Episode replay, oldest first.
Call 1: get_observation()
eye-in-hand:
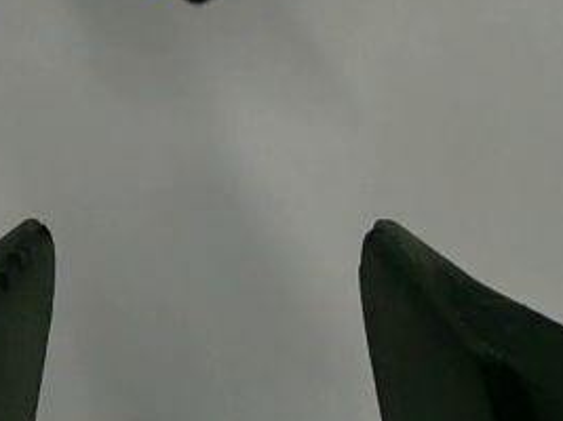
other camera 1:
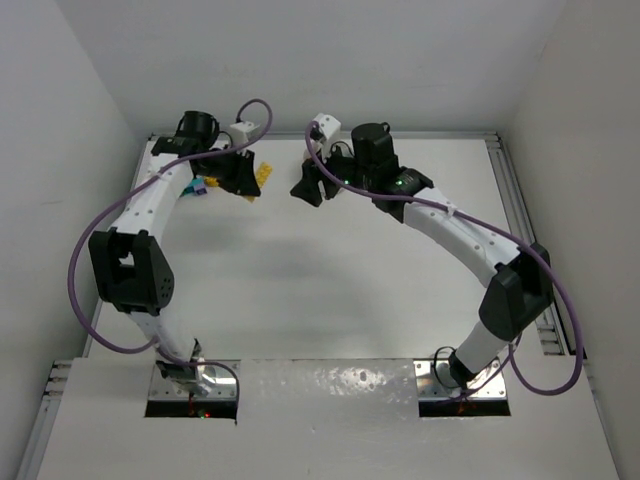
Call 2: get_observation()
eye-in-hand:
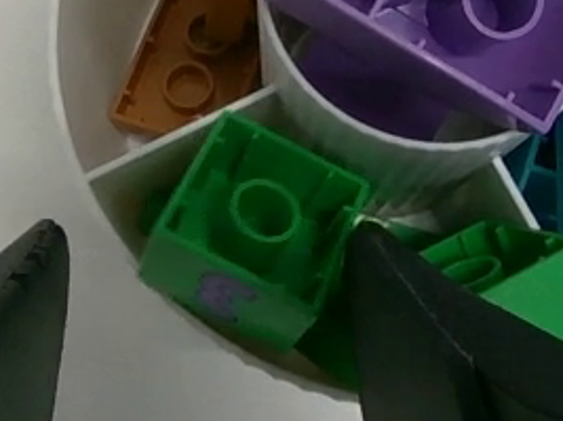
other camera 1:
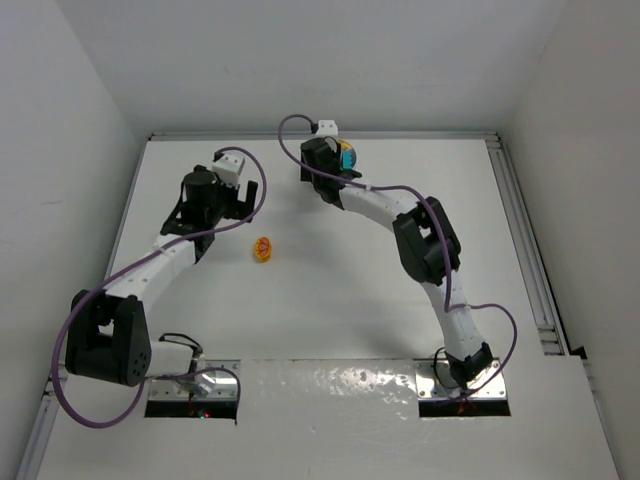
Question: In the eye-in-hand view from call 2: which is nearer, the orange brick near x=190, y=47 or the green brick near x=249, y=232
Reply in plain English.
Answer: It looks like the green brick is nearer.

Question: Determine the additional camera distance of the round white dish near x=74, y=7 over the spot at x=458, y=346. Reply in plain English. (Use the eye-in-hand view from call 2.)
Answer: Just about 81 mm.

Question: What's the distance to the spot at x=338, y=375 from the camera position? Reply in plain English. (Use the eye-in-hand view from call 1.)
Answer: The camera is 412 mm from the spot at x=338, y=375.

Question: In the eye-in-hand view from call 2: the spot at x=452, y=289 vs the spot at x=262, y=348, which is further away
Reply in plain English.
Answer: The spot at x=262, y=348, it's more distant.

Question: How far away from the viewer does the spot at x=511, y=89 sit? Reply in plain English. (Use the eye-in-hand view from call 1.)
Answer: 446 mm or so.

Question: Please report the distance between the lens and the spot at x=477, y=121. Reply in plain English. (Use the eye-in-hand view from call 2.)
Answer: The spot at x=477, y=121 sits about 141 mm away.

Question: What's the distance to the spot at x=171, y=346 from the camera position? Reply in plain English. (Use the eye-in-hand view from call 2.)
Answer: Somewhere near 248 mm.

